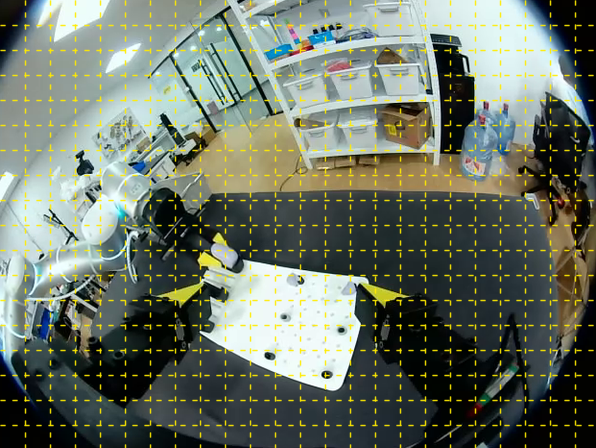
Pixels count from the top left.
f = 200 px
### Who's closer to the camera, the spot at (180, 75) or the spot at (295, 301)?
the spot at (295, 301)

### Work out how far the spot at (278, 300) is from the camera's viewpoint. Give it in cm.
about 28.7 centimeters

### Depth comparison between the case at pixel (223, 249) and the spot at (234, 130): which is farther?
the spot at (234, 130)

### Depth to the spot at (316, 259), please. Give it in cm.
about 32.1 centimeters

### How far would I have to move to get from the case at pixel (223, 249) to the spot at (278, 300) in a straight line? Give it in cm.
about 11.9 centimeters

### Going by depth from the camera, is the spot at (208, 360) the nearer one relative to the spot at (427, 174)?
yes

